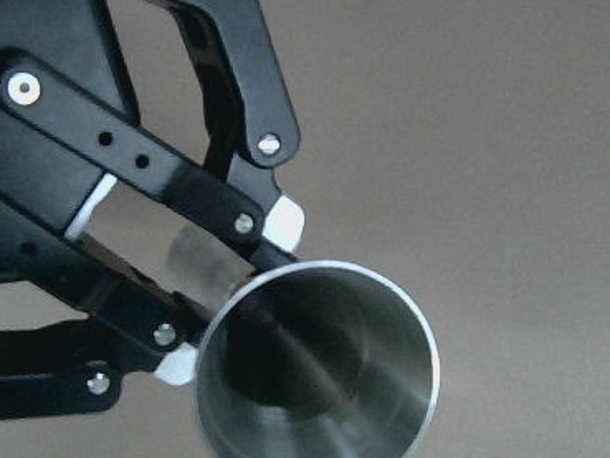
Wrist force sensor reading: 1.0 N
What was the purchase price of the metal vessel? The purchase price of the metal vessel cannot be determined from the photo.
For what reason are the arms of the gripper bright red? The arms of the gripper are not bright red; they are black.
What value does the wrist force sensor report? 1.0 N
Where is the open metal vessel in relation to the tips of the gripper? Next to the gripper's tips.
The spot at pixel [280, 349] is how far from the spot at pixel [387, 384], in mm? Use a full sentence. The Euclidean distance from the spot at pixel [387, 384] to the spot at pixel [280, 349] measures 38 mm.
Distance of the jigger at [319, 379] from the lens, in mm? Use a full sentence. The distance between the lens and the jigger at [319, 379] is 173 mm.
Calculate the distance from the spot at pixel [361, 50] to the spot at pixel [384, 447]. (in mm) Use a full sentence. The vector from the spot at pixel [361, 50] to the spot at pixel [384, 447] has a length of 205 mm.
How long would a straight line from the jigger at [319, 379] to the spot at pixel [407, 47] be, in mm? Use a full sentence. The distance of the jigger at [319, 379] from the spot at pixel [407, 47] is about 186 mm.
